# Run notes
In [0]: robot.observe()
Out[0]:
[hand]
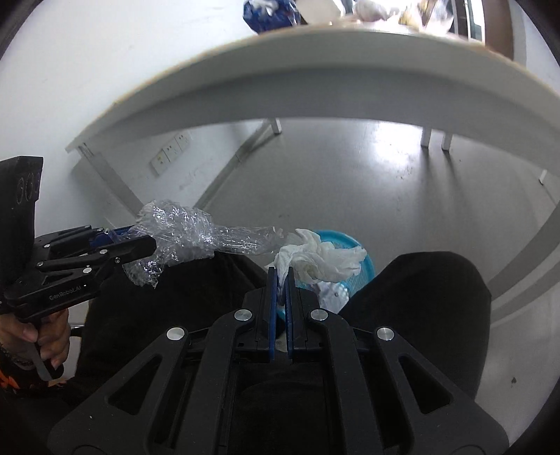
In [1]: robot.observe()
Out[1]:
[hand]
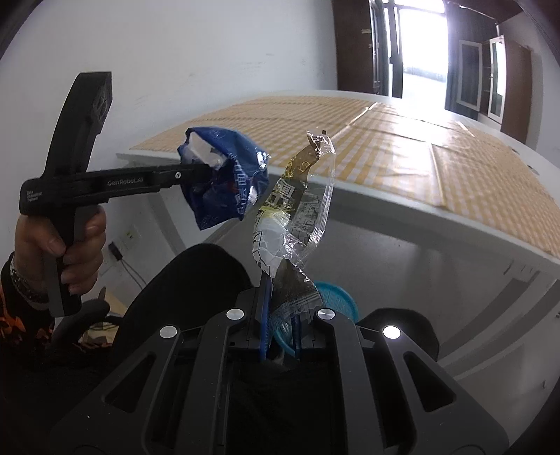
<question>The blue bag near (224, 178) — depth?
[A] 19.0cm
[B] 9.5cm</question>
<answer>A</answer>
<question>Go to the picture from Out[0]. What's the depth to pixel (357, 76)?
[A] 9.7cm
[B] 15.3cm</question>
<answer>A</answer>
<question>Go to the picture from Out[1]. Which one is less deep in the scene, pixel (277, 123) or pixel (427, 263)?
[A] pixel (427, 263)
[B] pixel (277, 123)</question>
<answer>B</answer>
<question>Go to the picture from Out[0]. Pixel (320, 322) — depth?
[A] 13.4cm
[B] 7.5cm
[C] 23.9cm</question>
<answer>B</answer>
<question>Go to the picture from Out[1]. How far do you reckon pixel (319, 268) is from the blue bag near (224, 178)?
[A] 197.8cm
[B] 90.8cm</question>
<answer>B</answer>
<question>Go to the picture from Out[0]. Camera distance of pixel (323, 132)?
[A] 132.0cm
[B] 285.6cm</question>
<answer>A</answer>
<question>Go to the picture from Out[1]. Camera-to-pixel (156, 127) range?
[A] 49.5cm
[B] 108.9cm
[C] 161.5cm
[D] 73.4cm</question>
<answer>D</answer>
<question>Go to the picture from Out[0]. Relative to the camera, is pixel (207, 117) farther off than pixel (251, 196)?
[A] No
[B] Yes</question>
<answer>A</answer>
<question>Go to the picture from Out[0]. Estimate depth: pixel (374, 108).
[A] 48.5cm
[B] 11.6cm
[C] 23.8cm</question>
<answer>B</answer>
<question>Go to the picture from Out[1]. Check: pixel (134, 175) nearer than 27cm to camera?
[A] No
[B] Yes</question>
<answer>B</answer>
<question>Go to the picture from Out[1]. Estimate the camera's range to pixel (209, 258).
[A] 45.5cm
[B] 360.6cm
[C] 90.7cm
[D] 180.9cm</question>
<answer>A</answer>
